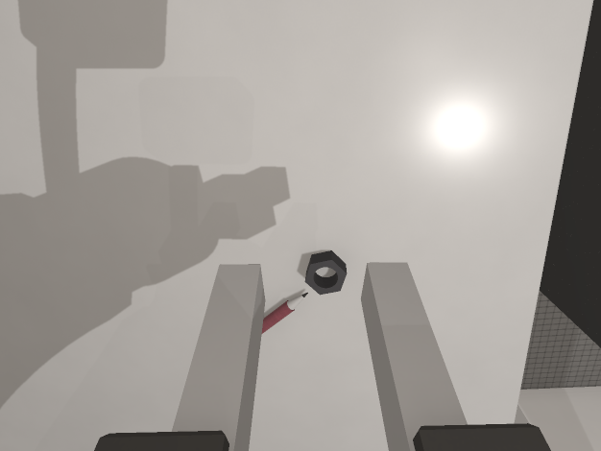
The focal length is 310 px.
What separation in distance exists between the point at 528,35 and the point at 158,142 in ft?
0.714

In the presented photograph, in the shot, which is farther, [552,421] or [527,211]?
[552,421]

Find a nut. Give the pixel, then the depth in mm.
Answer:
(329, 281), 220 mm

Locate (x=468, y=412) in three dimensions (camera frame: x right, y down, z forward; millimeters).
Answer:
(150, 166, 270)

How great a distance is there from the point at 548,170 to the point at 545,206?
0.079 ft

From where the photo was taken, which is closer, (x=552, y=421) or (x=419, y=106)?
(x=419, y=106)

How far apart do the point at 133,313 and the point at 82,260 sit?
56 millimetres

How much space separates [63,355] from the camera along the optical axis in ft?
0.922

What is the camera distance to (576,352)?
118.0 centimetres

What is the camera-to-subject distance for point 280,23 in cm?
16.4

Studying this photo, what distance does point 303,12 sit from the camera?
0.529 feet

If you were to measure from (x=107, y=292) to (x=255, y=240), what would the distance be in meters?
0.132

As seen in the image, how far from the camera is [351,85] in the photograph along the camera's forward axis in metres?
0.173

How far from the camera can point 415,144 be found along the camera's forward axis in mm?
183

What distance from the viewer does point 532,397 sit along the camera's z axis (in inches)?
48.68

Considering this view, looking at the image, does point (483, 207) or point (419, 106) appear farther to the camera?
point (483, 207)

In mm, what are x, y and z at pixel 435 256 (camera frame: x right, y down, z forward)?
(95, 22, 212)

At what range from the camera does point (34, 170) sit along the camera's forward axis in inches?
8.31
